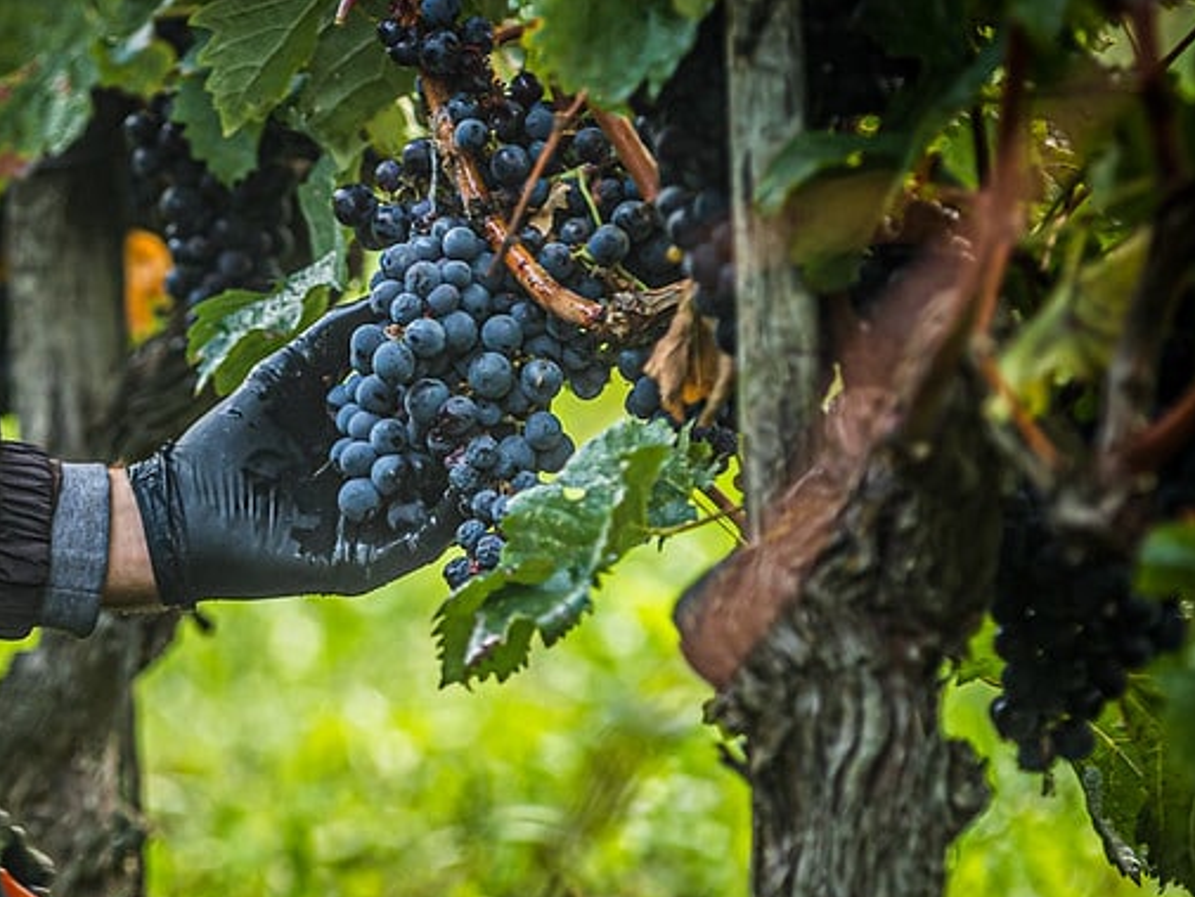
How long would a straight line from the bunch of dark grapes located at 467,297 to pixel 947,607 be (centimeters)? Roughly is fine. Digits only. 27
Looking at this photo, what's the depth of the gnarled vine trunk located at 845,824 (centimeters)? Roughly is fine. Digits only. 104
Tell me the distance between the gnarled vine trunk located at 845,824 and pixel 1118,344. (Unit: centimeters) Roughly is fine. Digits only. 19
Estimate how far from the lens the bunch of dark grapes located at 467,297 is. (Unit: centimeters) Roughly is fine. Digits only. 121
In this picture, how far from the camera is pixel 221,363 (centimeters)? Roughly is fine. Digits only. 136
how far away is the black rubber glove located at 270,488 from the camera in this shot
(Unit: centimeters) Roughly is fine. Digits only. 132
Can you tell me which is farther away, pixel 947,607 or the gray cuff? gray cuff
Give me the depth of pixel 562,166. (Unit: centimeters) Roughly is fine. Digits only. 123
